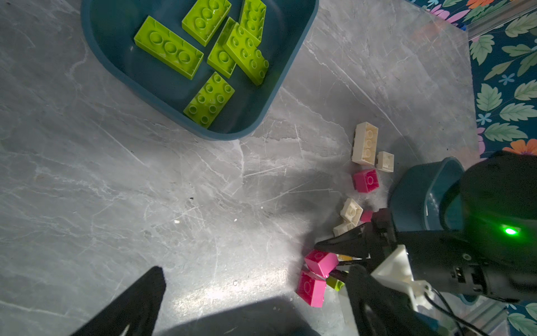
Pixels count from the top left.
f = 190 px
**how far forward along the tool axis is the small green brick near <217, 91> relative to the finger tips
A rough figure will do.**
~18 centimetres

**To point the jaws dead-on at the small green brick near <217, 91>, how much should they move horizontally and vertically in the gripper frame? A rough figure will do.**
5 centimetres to the left and 6 centimetres up

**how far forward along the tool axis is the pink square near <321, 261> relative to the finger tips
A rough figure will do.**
~11 centimetres

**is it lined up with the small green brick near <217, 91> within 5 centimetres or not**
nope

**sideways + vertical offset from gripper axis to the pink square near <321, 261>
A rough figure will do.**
9 centimetres to the right and 13 centimetres down

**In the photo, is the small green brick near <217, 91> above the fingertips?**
yep

